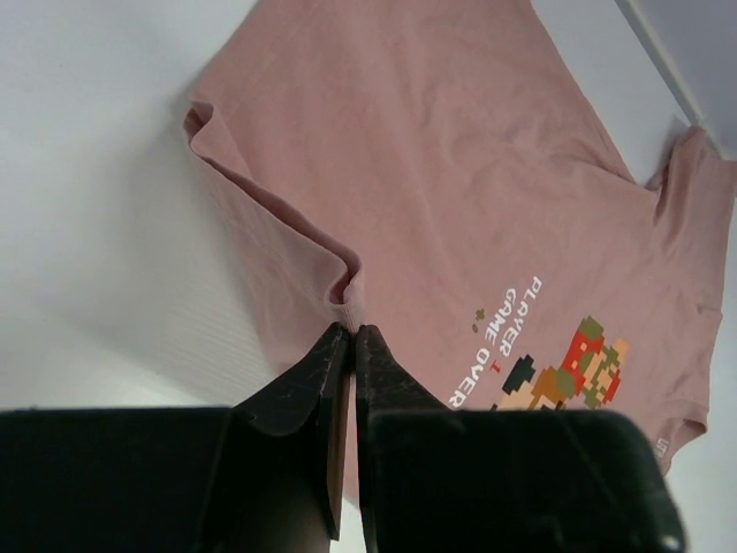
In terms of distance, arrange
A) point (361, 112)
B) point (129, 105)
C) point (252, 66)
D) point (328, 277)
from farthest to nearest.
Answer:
point (361, 112) > point (252, 66) > point (129, 105) > point (328, 277)

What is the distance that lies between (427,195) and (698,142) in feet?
1.24

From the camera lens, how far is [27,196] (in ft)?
0.75

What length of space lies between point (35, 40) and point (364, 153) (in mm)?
191

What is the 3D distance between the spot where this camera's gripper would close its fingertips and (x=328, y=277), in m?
0.03

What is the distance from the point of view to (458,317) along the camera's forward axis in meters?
0.36

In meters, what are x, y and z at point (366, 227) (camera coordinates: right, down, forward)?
(-0.004, -0.039, 0.318)

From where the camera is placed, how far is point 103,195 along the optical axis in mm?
245

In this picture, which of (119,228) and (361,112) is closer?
(119,228)

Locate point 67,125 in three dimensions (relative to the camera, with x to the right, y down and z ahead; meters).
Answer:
(-0.161, -0.083, 0.235)

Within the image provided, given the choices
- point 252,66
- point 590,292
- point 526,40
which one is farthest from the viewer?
point 590,292

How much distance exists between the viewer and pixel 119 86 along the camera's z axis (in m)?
0.24

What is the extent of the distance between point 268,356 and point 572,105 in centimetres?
35.1

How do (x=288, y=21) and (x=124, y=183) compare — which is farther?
(x=288, y=21)

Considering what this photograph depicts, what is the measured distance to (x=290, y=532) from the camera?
0.206ft

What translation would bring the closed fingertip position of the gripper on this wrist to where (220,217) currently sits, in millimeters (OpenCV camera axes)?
(-86, -56, 125)

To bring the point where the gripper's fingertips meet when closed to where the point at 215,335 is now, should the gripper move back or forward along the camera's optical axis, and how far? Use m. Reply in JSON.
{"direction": "forward", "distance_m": 0.130}

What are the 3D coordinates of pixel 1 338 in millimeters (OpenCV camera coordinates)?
(-190, 28, 229)

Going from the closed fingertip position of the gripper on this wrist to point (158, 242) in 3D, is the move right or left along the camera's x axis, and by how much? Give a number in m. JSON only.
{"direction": "left", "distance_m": 0.118}

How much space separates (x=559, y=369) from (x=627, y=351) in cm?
10.8

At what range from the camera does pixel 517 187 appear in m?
0.39

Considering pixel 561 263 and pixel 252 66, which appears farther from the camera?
pixel 561 263

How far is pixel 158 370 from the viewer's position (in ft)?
0.87

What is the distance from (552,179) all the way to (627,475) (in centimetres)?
41.6

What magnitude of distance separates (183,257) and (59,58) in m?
0.12

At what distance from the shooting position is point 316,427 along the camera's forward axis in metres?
0.07

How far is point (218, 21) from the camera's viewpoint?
0.871 ft
